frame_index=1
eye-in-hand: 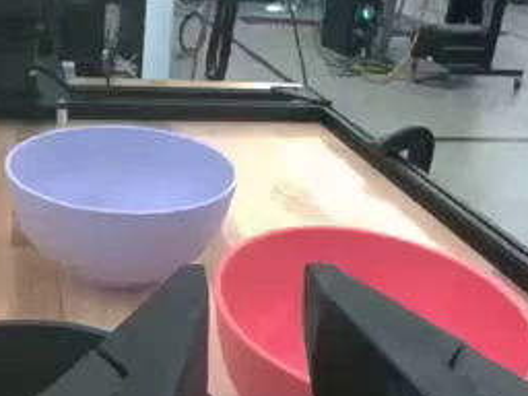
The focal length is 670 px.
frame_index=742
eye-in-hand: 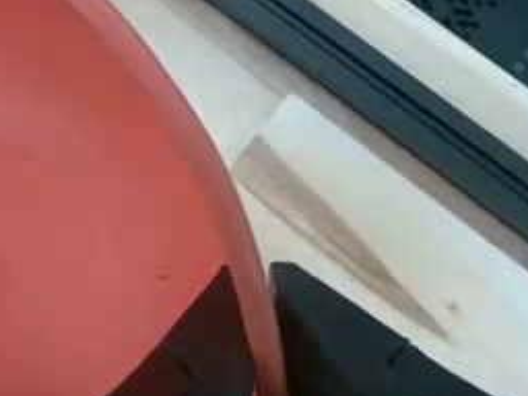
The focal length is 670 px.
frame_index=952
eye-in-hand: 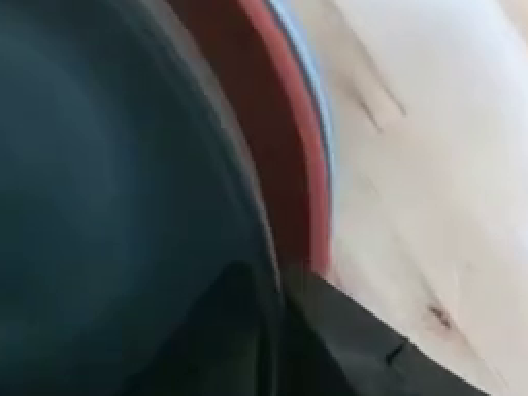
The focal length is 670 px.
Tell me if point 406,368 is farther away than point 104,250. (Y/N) N
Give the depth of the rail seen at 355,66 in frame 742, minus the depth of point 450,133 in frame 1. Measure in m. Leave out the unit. -3.49
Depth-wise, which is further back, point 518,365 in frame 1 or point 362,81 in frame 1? point 362,81 in frame 1
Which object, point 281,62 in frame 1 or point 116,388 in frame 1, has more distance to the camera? point 281,62 in frame 1
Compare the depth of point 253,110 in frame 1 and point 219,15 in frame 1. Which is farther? point 219,15 in frame 1
